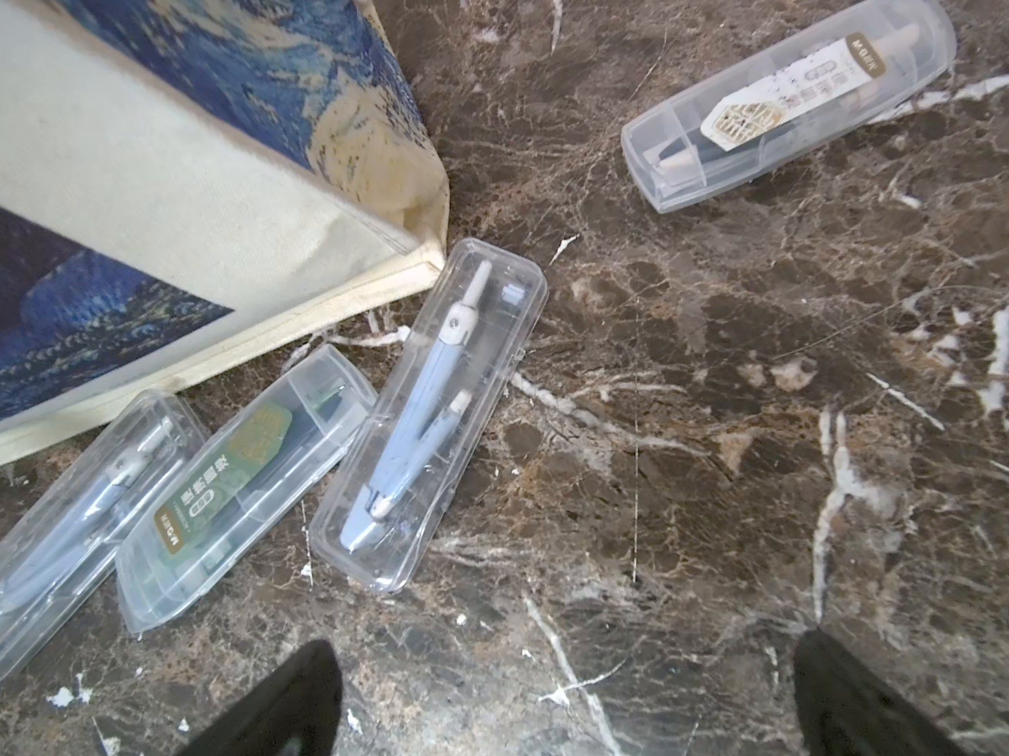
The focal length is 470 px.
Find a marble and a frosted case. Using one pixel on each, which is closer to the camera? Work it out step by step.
Marble: at (851, 402), depth ≈ 17.7 cm
Frosted case: at (40, 573), depth ≈ 21.3 cm
Compare the depths: 17.7 < 21.3
Closer: marble
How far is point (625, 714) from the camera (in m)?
0.168
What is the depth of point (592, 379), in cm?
19.8
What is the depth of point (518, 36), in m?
0.245
